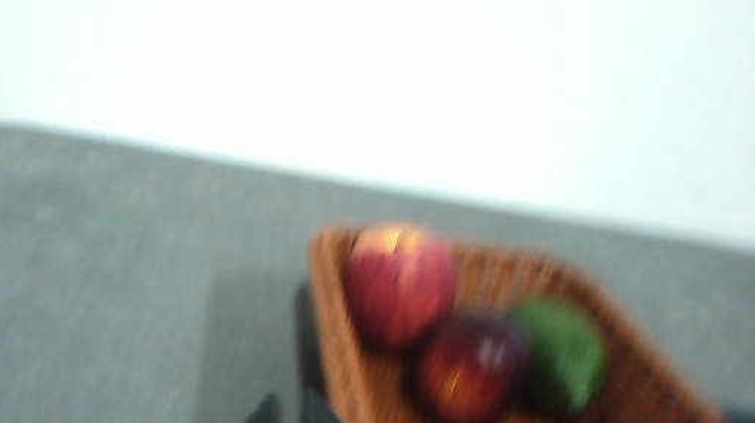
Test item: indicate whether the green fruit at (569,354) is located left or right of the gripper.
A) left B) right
B
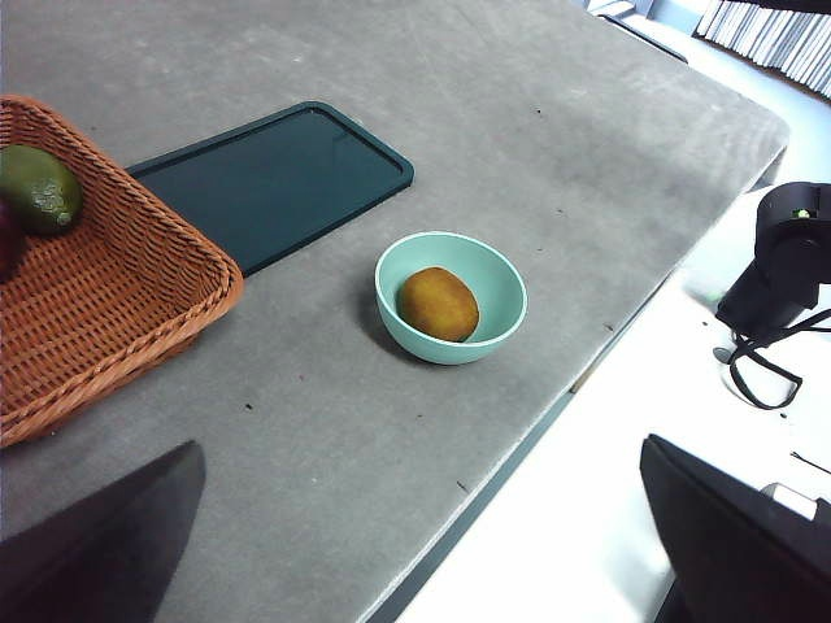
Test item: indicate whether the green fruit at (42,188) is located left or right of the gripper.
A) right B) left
B
